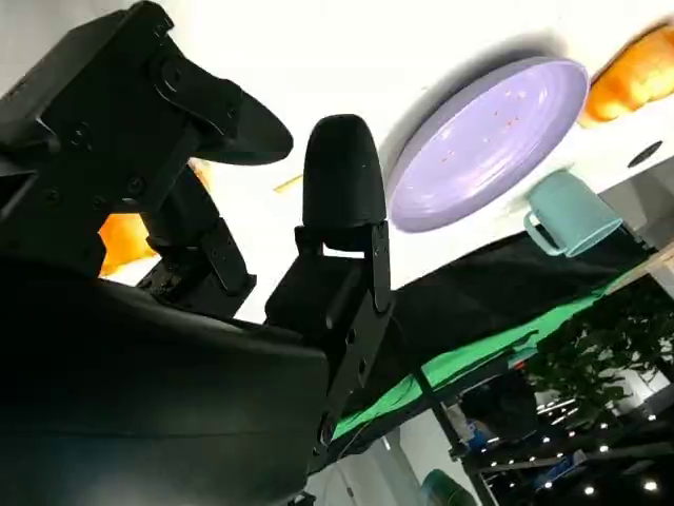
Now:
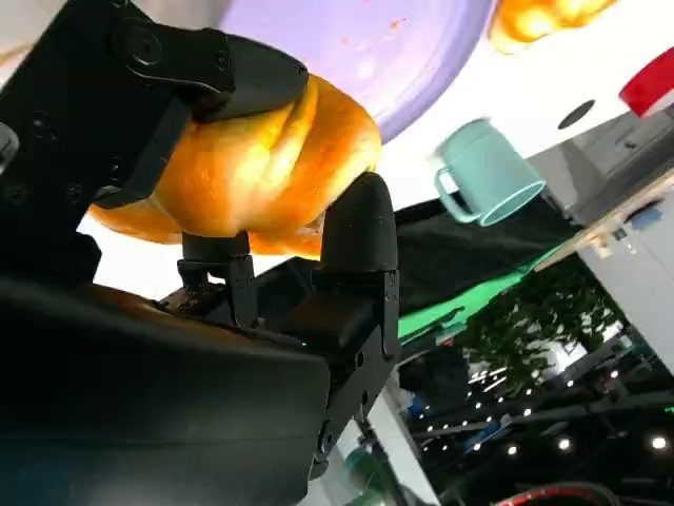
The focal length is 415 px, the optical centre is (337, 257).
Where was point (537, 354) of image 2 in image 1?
[611, 383]
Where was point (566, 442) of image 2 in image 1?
[652, 483]
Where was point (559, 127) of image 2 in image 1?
[629, 166]
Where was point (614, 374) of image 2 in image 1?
out of view
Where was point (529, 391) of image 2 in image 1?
[604, 425]
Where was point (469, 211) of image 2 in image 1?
[556, 246]
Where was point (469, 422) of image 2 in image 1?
[537, 457]
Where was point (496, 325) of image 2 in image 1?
[563, 351]
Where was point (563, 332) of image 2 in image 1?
[640, 359]
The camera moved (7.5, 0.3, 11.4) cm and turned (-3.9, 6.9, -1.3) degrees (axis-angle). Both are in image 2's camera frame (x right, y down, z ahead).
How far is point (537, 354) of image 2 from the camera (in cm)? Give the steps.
Match in image 1: (611, 383)
Lens distortion: small
With the camera's turn undone = (611, 383) rotated by (3.9, -6.9, 1.3) degrees = (538, 351)
Disparity in y = 351 - 354 = -3 px, too small to triangulate
Depth ≈ 390.1 cm
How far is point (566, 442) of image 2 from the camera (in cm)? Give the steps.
Match in image 1: (652, 483)
Lens distortion: small
With the camera's turn undone = (652, 483) rotated by (3.9, -6.9, 1.3) degrees = (567, 438)
Disparity in y = 438 - 442 = -4 px, too small to triangulate
Depth ≈ 412.4 cm
